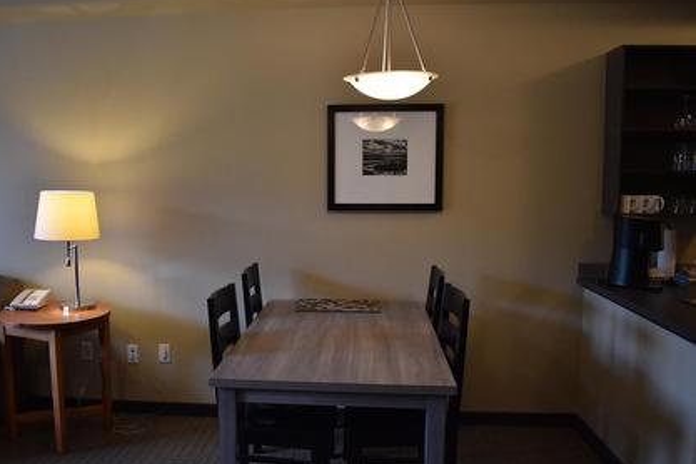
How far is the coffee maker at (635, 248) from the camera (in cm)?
258.6
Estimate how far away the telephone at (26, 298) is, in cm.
302.4
